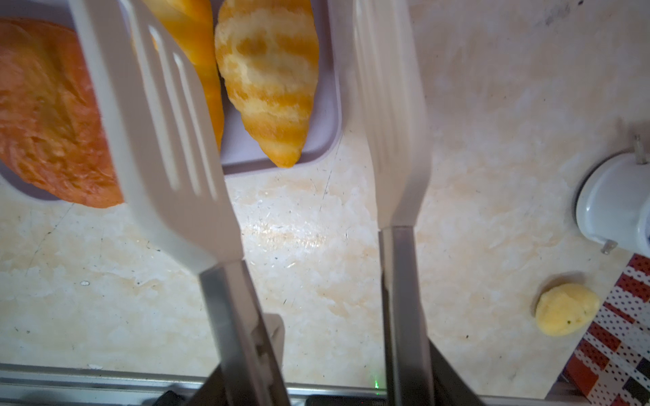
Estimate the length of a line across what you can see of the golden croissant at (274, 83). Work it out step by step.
Actual size ≈ 6.0 cm
Edge pixels: (225, 83), (316, 83)
Size in pixels = 316 − 225 = 91 px
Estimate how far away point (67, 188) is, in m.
0.15
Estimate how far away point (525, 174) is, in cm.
21.8
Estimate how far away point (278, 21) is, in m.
0.13
